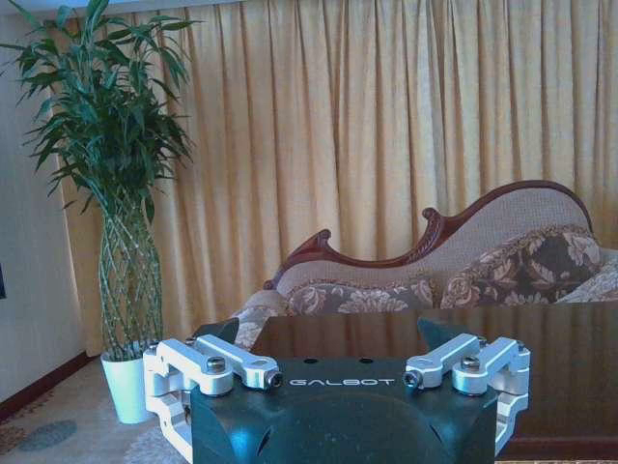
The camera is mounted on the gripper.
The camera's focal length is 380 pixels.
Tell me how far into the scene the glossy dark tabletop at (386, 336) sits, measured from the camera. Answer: I'd say 2.3 ft.
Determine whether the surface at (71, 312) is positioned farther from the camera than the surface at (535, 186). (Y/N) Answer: Y.
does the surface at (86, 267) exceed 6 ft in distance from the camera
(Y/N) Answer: Y.
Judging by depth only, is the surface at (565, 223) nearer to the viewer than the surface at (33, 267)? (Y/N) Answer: Y.
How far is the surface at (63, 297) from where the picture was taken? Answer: Roughly 8.4 ft.
